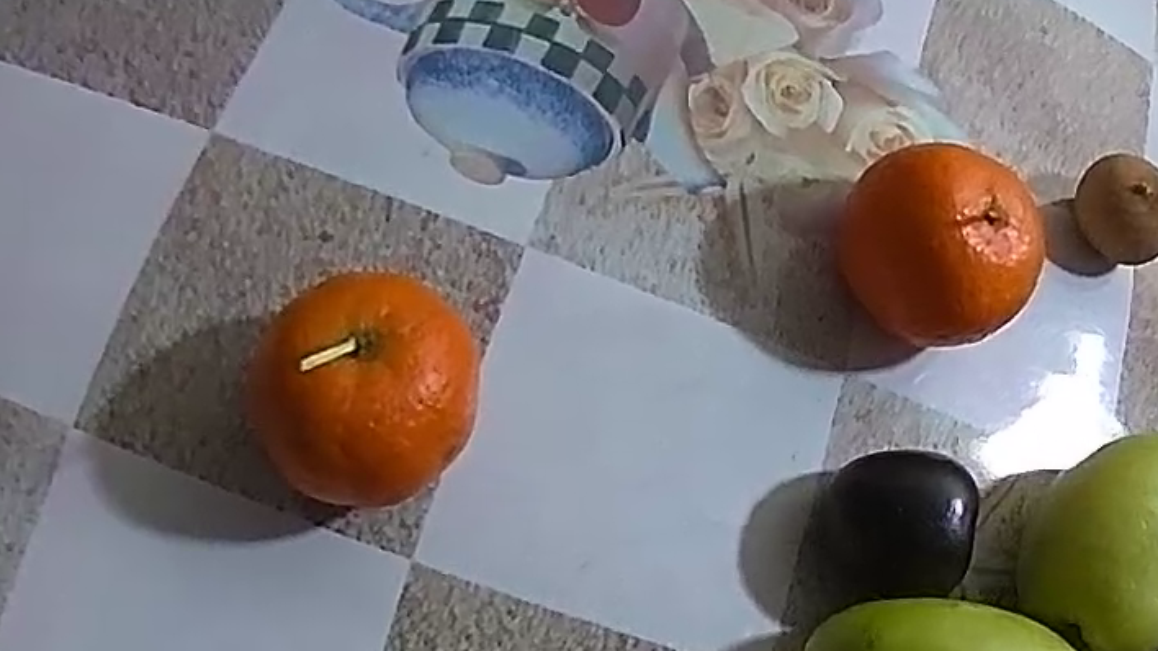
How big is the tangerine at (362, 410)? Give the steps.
Actual span: about 3.6 cm
Edge pixels: (362, 272), (362, 506)
Span in pixels = 506 - 272 = 234 px
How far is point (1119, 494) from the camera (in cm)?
17.3
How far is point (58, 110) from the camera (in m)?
0.157
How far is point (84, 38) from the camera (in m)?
0.161
